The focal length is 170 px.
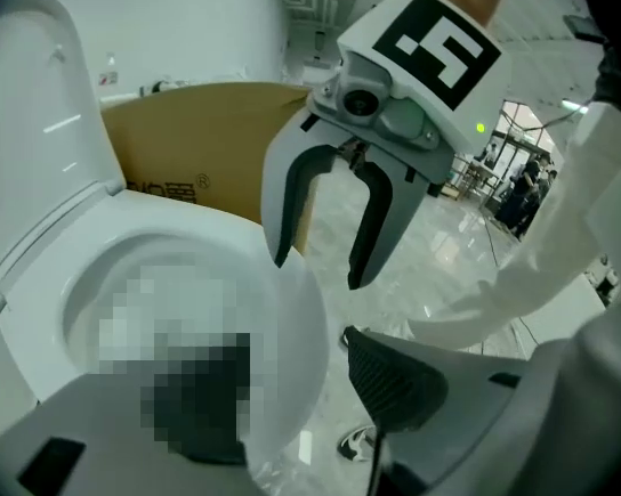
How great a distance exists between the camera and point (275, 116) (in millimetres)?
247

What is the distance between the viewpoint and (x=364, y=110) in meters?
0.099

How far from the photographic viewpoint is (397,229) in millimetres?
121

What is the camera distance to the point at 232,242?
0.765 feet

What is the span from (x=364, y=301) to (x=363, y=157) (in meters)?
0.684

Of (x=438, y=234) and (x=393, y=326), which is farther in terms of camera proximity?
(x=438, y=234)

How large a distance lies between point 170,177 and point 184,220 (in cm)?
16.1

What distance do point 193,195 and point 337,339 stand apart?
61.4 cm

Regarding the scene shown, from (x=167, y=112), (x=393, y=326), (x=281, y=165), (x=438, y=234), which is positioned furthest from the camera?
(x=438, y=234)

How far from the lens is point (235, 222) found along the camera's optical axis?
0.229 m

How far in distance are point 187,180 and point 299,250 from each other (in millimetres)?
321

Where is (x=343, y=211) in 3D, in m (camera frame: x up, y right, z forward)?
(0.264, 0.236, 1.229)

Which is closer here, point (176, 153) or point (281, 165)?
point (281, 165)

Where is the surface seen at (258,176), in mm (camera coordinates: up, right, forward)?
(140, -99, 312)

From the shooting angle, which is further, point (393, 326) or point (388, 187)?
point (393, 326)

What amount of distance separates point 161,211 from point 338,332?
2.040 feet

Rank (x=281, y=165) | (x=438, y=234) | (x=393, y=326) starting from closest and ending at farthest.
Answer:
(x=281, y=165), (x=393, y=326), (x=438, y=234)

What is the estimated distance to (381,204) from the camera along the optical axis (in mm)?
124

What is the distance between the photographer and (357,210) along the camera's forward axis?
1.297 metres

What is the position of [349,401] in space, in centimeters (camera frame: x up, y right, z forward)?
(-49.1, 13.2, 43.9)

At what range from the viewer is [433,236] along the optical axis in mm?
1305

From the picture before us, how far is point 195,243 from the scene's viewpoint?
242 mm

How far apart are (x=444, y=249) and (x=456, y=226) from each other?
30.74 inches
